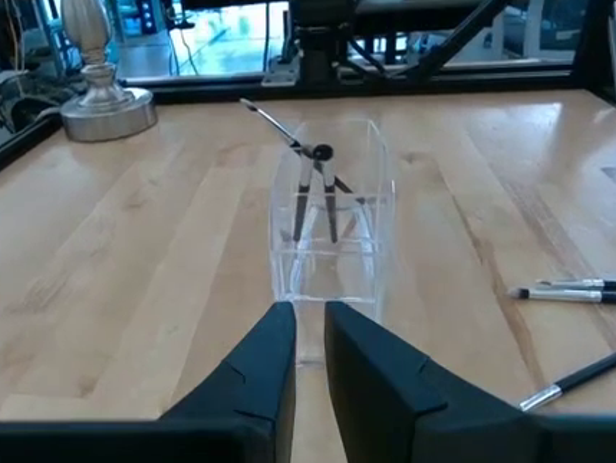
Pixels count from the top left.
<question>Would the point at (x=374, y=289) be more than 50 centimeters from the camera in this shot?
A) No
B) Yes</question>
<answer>A</answer>
